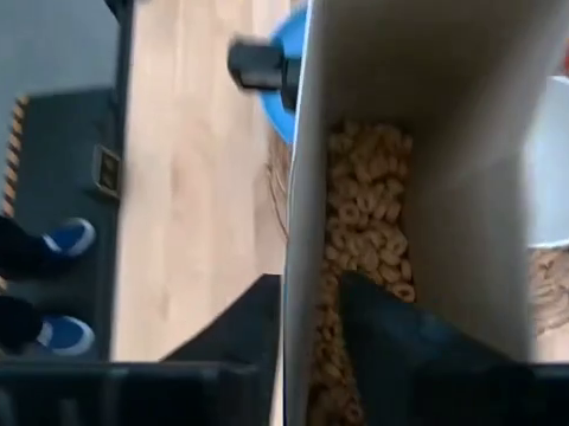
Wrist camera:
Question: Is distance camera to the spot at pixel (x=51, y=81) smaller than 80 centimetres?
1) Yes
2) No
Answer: 2)

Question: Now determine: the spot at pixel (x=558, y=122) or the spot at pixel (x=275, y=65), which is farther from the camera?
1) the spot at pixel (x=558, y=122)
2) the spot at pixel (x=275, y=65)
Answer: 1)

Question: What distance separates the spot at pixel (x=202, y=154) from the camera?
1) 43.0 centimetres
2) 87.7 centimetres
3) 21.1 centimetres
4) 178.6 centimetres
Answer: 1)

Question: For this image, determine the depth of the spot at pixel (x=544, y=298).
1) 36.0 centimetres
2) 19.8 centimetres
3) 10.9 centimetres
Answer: 1)

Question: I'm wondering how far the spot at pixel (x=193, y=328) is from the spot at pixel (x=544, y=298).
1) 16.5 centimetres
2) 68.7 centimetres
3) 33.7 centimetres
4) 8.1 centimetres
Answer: 3)

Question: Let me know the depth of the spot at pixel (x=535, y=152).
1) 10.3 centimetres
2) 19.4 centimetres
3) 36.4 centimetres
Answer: 3)

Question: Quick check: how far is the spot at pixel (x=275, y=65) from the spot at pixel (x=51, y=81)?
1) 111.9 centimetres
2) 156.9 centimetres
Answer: 2)

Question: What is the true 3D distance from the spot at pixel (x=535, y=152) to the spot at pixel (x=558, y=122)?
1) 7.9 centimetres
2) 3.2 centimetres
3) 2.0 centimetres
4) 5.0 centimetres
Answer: 2)

